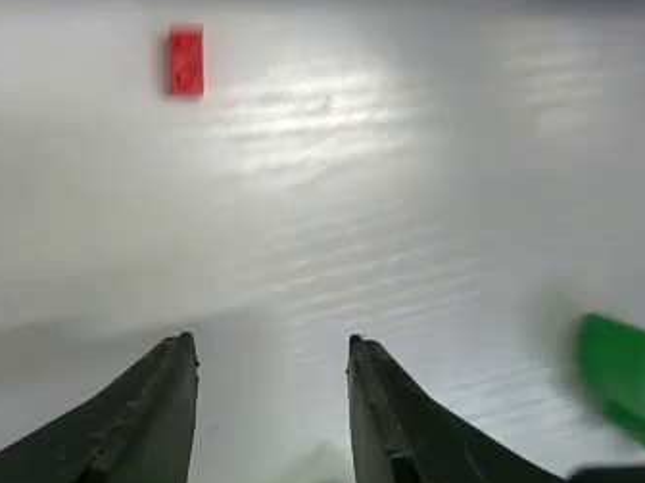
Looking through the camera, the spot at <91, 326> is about 0.190 m away.
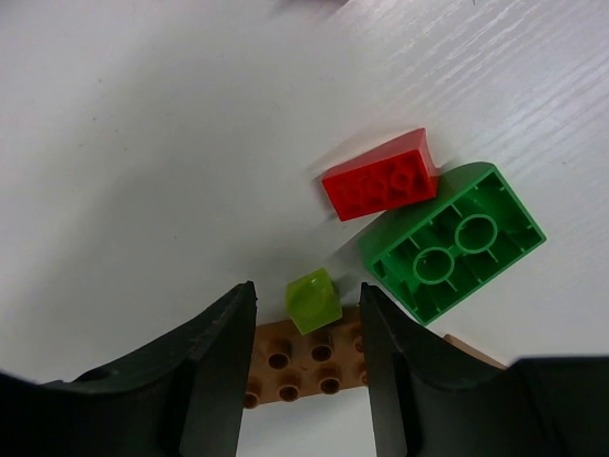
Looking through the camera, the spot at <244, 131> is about 0.137 m away.
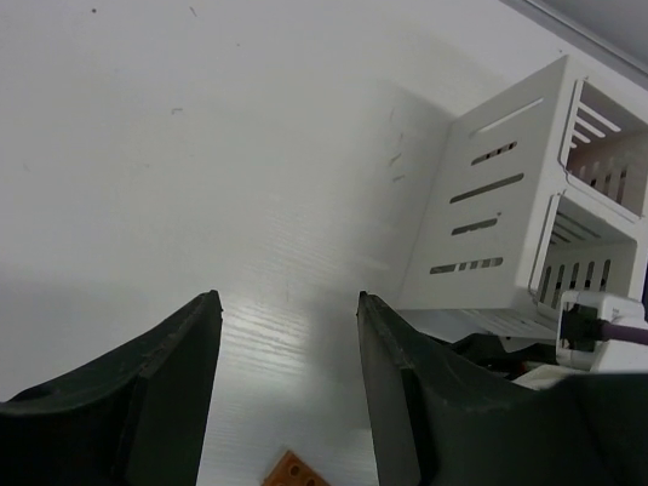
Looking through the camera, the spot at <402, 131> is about 0.425 m away.
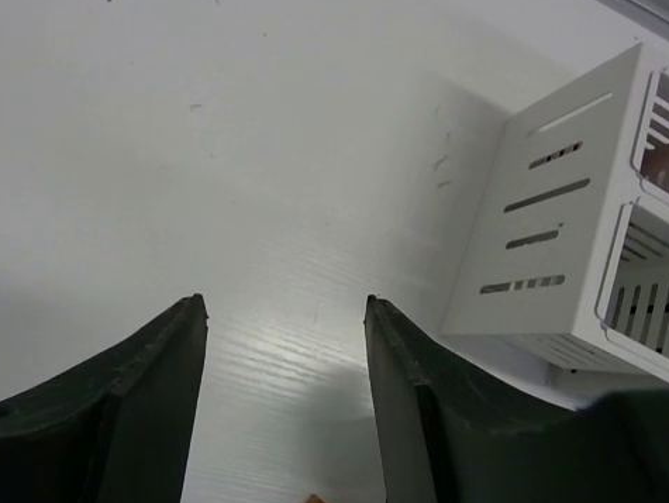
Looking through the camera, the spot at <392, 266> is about 0.398 m away.
